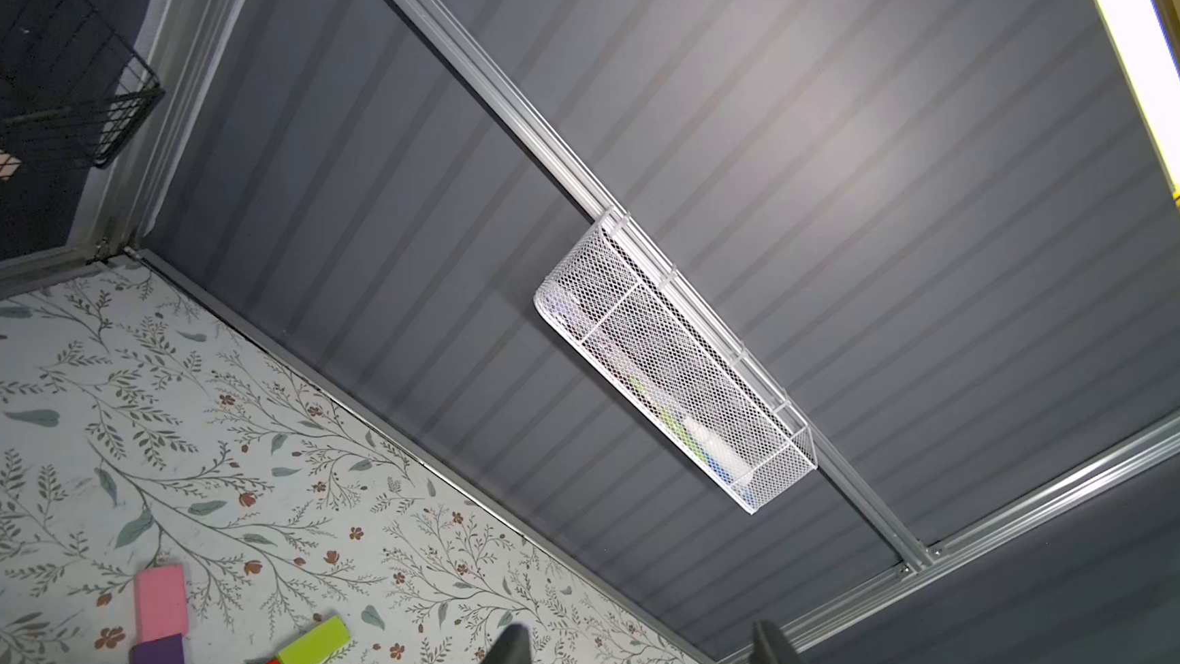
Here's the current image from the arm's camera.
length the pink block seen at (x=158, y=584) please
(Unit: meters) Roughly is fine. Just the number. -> 0.06
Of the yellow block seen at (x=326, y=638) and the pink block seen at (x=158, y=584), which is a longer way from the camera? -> yellow block
